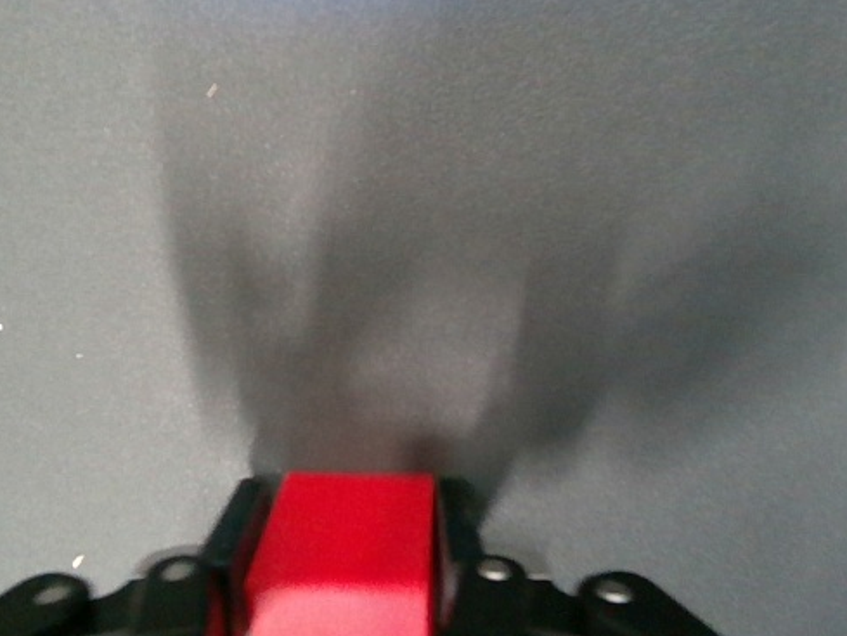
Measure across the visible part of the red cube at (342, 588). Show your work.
Real span ≈ 3.6 cm
Edge pixels: (242, 586), (436, 591)
Span in the image = sqrt((436 - 242)^2 + (591 - 586)^2) = 194 px
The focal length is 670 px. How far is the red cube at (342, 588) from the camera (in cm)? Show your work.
Distance = focal length * real span / span in the image = 670 * 3.6 / 194 = 12.4 cm
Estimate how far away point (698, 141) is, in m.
0.124
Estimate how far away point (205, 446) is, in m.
0.156
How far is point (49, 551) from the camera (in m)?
0.170
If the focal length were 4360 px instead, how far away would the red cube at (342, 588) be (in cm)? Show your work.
Distance = focal length * real span / span in the image = 4360 * 3.6 / 194 = 80.9 cm
